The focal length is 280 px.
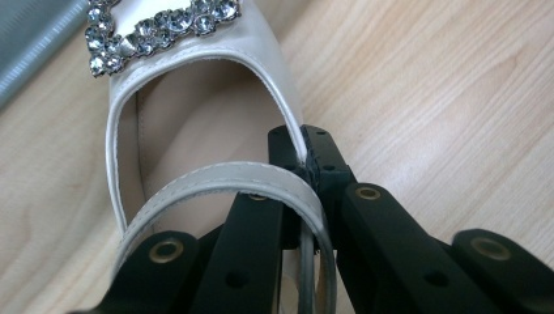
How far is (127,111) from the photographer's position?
0.456ft

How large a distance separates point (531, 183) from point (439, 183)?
4.8cm

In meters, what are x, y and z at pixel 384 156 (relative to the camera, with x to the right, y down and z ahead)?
(0.057, 0.000, 0.151)

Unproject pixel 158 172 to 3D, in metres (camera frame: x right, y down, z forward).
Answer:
(-0.064, 0.008, 0.152)

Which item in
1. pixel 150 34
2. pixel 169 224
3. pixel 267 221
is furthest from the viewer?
pixel 169 224

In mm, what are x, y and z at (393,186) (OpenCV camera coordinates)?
(62, 15, 150)

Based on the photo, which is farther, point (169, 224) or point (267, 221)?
point (169, 224)

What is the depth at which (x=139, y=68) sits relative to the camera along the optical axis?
112 millimetres

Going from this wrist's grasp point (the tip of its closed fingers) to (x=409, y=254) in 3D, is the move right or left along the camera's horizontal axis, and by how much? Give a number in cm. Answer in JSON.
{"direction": "right", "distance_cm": 2.2}

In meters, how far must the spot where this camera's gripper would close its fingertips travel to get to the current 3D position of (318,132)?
0.014

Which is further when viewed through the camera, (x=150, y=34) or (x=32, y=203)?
(x=32, y=203)

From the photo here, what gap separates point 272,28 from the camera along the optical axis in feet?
0.509

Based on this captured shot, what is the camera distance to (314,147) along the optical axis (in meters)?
0.099

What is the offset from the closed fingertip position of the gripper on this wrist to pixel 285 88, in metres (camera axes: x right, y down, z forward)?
(-0.001, -0.023, 0.005)

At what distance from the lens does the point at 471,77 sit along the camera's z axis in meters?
0.152

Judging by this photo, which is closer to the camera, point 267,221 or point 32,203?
point 267,221

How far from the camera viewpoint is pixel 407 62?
0.153m

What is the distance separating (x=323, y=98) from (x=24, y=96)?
0.165 metres

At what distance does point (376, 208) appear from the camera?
7.1 cm

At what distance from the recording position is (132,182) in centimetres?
14.1

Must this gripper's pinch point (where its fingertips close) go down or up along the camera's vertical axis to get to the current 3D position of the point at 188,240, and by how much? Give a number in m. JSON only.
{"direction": "down", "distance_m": 0.023}

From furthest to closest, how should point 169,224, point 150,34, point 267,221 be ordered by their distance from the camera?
point 169,224, point 150,34, point 267,221

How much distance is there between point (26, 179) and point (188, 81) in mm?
104

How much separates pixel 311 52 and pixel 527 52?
0.116 meters

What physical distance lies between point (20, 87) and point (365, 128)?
0.189 m

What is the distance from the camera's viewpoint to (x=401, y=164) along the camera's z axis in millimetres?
150

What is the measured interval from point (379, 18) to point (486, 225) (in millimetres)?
124
